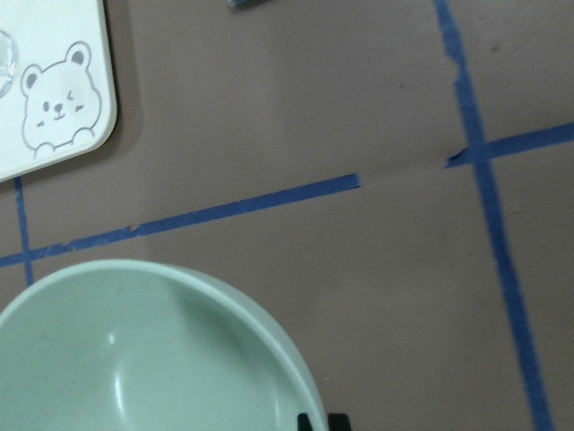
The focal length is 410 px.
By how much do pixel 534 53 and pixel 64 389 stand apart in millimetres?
297

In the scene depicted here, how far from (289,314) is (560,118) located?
0.659 feet

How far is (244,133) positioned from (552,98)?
0.634 ft

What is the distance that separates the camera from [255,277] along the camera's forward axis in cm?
29.8

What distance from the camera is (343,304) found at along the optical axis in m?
0.27

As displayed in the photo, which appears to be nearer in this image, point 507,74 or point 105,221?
point 507,74

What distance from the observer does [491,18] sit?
0.24 metres

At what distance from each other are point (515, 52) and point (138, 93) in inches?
10.80

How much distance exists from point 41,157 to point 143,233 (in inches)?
5.37

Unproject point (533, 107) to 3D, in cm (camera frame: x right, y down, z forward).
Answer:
(13.7, -6.0, 23.2)

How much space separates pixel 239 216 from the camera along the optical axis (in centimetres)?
30.3

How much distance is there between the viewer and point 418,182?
0.26m

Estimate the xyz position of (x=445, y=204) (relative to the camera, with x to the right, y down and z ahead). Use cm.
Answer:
(9.4, -0.6, 24.9)

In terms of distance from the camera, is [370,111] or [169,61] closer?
[370,111]

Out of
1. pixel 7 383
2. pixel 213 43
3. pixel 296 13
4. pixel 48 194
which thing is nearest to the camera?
pixel 7 383

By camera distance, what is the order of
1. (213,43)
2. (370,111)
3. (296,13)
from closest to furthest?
(370,111) → (296,13) → (213,43)

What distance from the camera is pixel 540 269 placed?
229mm

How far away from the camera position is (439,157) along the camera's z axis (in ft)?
0.82

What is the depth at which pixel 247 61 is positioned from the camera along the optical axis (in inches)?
11.92

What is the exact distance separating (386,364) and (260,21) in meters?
0.25

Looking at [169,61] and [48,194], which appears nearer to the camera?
[169,61]

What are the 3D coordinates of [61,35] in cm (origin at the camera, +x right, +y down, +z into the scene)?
(-20.6, -16.2, 37.6)

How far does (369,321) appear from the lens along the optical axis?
0.870ft
